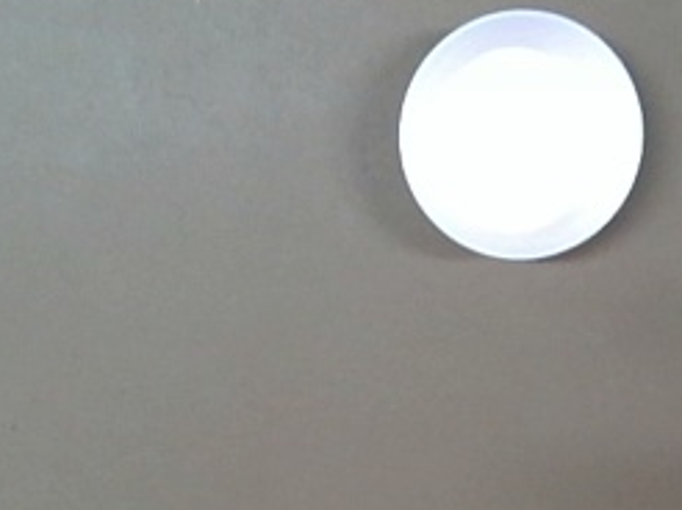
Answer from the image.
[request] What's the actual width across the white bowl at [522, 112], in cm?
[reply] ~12.3 cm
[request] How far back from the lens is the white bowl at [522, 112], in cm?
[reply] ~56.1 cm
